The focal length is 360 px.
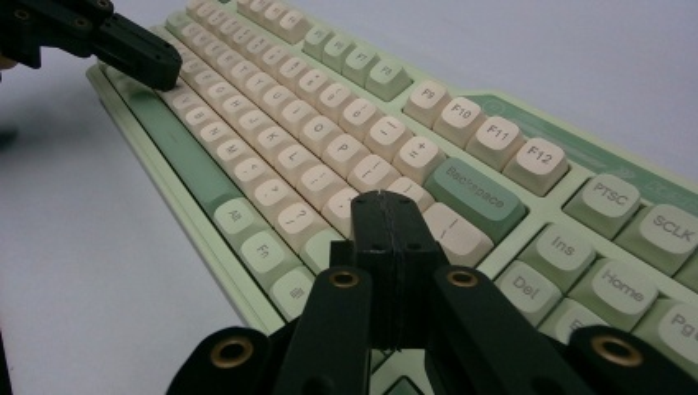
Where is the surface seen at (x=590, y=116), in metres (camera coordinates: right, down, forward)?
(0.131, -0.044, 0.193)

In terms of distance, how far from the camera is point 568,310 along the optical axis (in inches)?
4.27

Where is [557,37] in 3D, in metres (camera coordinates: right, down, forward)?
(0.139, -0.106, 0.236)

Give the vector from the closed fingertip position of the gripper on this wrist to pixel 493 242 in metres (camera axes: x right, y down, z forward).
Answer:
(0.044, 0.010, 0.018)

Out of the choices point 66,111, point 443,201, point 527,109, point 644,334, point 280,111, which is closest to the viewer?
point 644,334

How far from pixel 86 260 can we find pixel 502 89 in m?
0.251

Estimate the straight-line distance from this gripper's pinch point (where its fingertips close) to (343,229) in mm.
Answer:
31

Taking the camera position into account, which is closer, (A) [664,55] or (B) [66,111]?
(A) [664,55]

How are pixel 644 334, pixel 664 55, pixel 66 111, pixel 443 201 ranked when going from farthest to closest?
pixel 66 111, pixel 664 55, pixel 443 201, pixel 644 334

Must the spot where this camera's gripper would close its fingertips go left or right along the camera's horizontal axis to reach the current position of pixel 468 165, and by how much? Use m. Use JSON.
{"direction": "right", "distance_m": 0.039}

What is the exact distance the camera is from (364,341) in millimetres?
54

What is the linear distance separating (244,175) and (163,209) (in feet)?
0.220

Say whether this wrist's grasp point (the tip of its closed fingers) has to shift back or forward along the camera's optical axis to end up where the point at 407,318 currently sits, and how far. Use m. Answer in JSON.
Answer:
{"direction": "back", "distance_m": 0.037}

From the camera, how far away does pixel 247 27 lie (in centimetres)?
23.3

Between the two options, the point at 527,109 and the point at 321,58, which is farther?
the point at 321,58

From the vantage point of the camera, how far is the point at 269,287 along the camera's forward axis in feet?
0.433

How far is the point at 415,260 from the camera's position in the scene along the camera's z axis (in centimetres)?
7.5

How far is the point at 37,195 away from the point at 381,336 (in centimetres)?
24.9

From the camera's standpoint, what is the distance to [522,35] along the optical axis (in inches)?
9.55

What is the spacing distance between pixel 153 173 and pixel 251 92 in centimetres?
6.7

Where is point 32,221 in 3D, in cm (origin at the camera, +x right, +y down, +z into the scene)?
(-18.5, 1.4, 20.8)

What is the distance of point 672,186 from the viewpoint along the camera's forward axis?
5.09 inches

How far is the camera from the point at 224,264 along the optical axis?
143mm

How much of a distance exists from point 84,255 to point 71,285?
0.016 metres

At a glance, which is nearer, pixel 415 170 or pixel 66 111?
pixel 415 170

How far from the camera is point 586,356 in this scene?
0.171 ft

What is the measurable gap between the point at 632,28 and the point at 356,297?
279 mm
